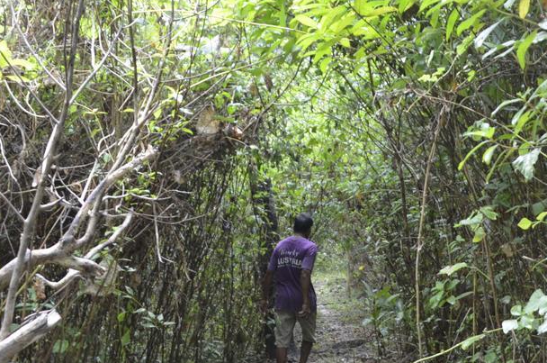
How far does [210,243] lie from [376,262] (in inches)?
65.2

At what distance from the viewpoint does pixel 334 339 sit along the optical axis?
9.40 metres

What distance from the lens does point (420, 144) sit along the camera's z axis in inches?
172

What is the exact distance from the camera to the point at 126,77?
448 cm

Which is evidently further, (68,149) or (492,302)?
(68,149)

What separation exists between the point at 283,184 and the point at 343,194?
1030 millimetres

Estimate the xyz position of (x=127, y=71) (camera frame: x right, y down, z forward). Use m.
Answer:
(-0.84, -0.64, 4.44)

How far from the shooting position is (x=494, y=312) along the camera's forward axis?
3574 millimetres

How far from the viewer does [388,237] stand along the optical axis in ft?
20.9

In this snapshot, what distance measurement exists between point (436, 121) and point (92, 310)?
2831 millimetres

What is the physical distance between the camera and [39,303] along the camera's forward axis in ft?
15.1

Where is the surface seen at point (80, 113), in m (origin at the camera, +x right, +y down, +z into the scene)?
(-1.17, -0.42, 4.67)

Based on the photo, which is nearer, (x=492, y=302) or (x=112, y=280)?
(x=492, y=302)

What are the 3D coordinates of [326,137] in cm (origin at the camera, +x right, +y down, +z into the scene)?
(53, -43, 730)

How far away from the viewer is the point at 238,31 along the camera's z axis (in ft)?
16.2

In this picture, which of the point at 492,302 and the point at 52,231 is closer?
the point at 492,302

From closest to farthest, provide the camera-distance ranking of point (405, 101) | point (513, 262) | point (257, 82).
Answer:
point (513, 262) < point (405, 101) < point (257, 82)

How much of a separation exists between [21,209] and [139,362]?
94.7 inches

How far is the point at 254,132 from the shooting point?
22.0 ft

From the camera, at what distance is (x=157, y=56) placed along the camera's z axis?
4.33 metres

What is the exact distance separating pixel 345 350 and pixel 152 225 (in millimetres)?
3678

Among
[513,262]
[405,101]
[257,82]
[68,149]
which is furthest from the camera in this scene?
[257,82]

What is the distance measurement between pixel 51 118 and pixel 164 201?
2715mm
